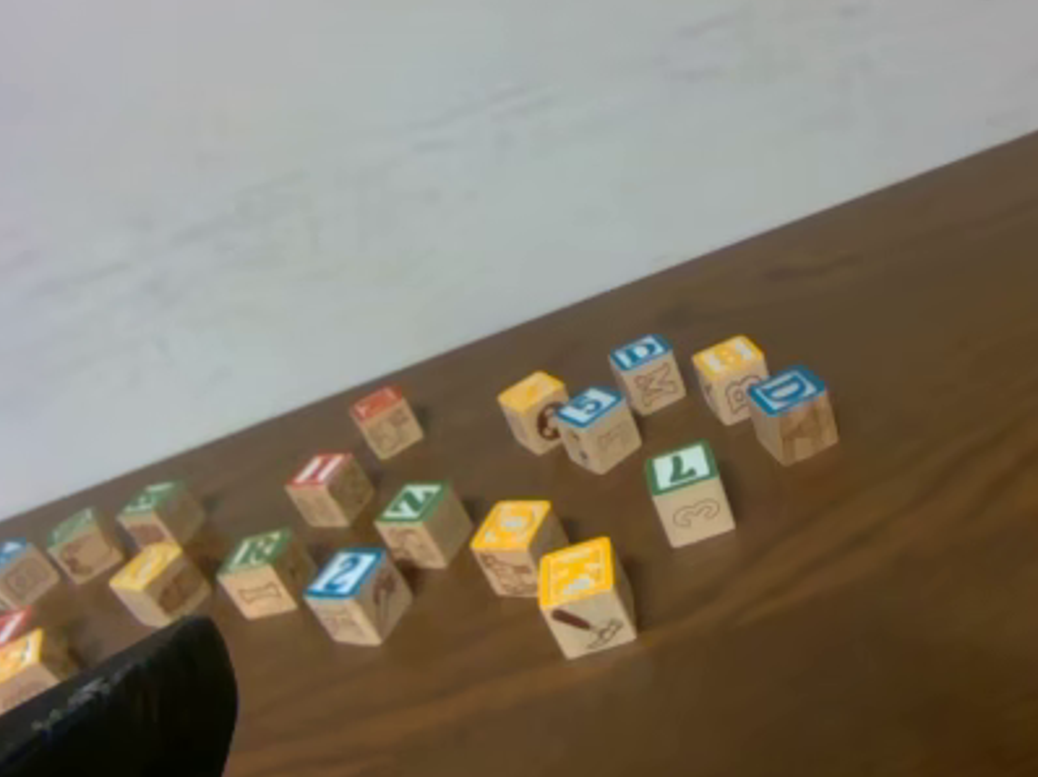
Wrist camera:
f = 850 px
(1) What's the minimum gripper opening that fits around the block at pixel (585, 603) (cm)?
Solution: 3.3 cm
